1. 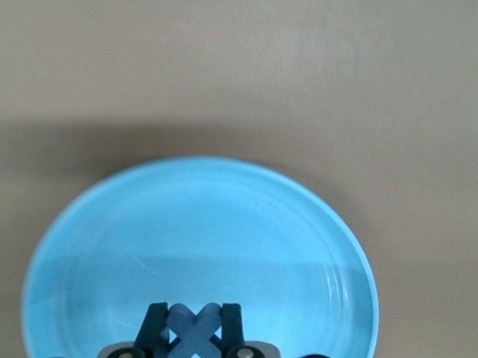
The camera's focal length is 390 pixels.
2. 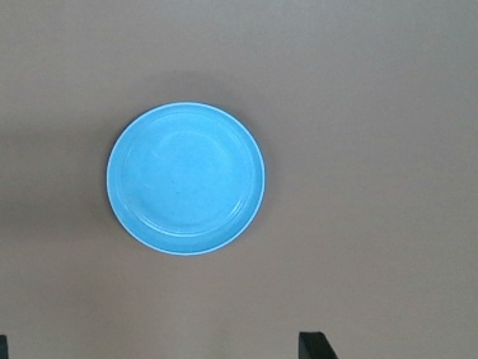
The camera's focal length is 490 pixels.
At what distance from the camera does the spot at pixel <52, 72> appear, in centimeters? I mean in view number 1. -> 20.0 centimetres
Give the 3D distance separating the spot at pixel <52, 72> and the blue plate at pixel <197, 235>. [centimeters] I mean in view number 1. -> 11.8 centimetres
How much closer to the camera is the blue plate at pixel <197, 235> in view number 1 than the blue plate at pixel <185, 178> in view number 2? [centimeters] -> 40.9 centimetres
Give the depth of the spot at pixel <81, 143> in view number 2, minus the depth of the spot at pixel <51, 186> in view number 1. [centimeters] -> 39.2 centimetres
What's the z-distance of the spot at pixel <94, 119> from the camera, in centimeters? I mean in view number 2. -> 59.8 centimetres
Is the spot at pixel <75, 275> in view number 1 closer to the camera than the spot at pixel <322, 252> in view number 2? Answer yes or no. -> yes
